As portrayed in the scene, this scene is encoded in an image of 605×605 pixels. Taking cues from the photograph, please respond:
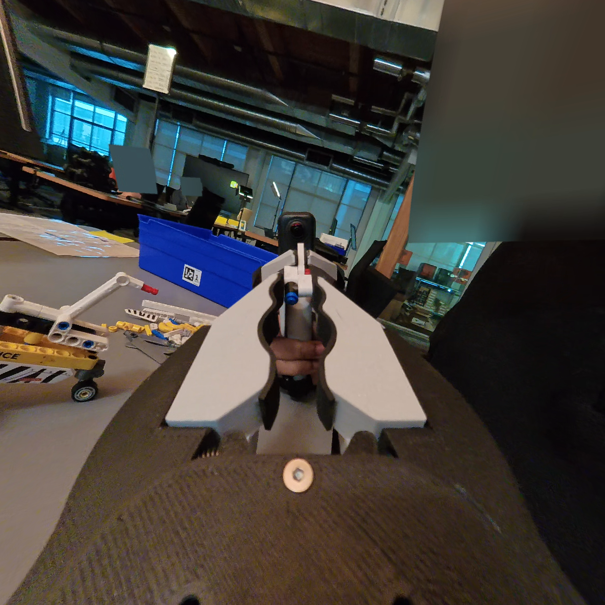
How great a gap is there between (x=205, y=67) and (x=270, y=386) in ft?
20.08

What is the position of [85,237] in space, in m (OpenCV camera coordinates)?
(-0.507, -0.153, 0.594)

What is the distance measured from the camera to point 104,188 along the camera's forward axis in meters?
2.18

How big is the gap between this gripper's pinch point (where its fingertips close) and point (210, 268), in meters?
0.34

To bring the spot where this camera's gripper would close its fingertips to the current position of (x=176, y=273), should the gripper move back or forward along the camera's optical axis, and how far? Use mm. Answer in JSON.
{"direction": "forward", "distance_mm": 324}

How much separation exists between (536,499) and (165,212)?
8.800ft

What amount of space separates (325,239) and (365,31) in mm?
1708

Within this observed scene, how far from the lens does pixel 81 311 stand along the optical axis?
0.529 ft

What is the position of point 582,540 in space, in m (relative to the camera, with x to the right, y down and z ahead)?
(0.156, 0.132, 0.141)

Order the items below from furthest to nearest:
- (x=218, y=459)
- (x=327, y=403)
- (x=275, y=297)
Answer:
(x=275, y=297), (x=327, y=403), (x=218, y=459)

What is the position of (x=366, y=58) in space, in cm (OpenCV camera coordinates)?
(78.5, -299.0, 310.6)

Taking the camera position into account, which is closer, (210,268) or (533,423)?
(533,423)

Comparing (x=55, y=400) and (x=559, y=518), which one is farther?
(x=55, y=400)

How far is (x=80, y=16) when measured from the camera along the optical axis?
3979 mm

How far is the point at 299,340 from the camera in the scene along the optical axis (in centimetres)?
24.8

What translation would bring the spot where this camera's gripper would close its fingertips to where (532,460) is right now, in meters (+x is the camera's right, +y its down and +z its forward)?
(0.157, 0.123, 0.021)

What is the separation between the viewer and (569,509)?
0.15 m

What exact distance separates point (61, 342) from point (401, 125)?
15.985ft

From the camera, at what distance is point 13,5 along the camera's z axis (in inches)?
169.35

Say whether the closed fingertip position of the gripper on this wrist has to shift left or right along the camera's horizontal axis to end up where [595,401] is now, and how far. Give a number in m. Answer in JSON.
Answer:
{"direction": "right", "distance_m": 0.184}

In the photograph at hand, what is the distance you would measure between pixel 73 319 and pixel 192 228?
0.50 m

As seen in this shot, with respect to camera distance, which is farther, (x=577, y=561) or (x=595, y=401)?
(x=595, y=401)

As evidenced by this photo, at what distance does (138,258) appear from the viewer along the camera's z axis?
1.817 feet

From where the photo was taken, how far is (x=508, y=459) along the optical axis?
0.19m

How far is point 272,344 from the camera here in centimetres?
24.5

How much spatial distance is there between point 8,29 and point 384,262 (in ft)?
9.12

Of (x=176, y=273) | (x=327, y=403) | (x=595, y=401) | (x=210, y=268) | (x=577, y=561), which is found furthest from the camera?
(x=176, y=273)
